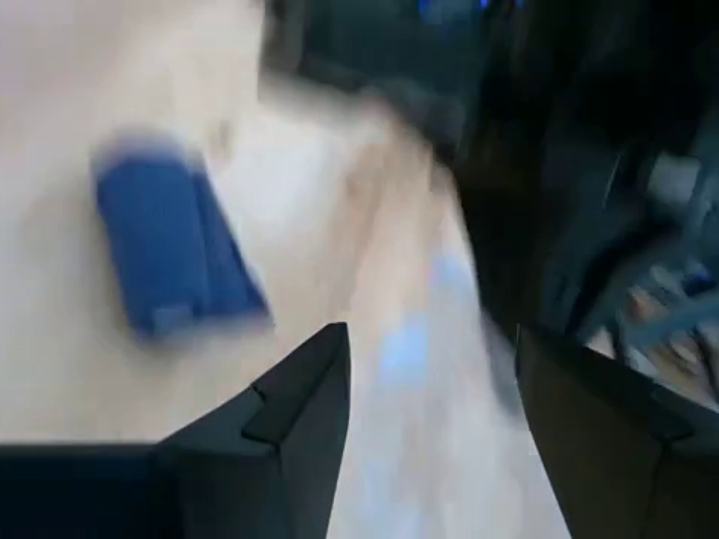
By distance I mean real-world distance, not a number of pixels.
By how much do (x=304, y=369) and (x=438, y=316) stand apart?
1.150 feet

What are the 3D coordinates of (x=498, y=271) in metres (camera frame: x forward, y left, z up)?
(0.144, -0.042, -0.001)

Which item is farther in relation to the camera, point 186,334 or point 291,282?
point 291,282

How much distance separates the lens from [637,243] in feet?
0.433

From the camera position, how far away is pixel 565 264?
0.130 meters

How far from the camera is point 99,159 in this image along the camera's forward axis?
0.277 m

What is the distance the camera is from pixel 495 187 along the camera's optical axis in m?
0.136

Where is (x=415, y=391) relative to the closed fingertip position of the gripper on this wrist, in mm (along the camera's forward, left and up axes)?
(252, -26, -73)

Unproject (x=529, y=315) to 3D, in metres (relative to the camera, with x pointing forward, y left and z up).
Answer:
(0.138, -0.049, -0.013)

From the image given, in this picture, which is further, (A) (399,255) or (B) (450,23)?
(A) (399,255)

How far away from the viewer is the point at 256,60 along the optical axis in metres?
0.413

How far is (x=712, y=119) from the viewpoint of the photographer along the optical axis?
0.368ft

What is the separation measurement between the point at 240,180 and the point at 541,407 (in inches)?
11.52

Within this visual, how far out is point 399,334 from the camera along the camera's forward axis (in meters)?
0.379

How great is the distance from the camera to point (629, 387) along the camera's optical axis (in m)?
0.071

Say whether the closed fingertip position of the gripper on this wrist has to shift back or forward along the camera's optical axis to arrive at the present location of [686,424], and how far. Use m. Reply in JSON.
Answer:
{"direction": "back", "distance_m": 0.048}

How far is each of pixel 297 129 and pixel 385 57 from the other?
34.0 centimetres

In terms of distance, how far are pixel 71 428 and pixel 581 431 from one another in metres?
0.213

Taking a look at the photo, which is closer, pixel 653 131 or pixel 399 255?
pixel 653 131

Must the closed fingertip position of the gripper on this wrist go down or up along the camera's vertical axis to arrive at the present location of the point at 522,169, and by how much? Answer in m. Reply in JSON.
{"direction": "up", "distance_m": 0.043}

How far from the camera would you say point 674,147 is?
4.62 inches

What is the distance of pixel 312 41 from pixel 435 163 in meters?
0.482

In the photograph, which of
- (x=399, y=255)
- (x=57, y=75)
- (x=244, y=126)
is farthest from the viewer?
(x=399, y=255)

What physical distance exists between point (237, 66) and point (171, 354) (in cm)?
24.9

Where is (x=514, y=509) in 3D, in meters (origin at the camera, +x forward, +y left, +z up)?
(0.373, -0.121, -0.187)

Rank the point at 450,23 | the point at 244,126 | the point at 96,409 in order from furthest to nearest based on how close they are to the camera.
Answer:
1. the point at 244,126
2. the point at 96,409
3. the point at 450,23

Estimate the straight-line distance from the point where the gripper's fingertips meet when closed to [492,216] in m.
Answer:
0.053
